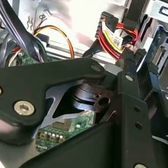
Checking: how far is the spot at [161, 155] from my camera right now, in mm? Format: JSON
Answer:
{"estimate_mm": 81}
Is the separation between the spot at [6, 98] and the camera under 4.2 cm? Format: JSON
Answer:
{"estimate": false}
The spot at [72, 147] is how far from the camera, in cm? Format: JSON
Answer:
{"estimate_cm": 7.2}
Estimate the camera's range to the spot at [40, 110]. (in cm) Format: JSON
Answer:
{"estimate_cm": 7.7}
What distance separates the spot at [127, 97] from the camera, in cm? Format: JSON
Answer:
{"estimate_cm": 9.4}
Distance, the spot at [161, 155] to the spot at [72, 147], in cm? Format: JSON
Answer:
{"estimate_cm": 3.6}
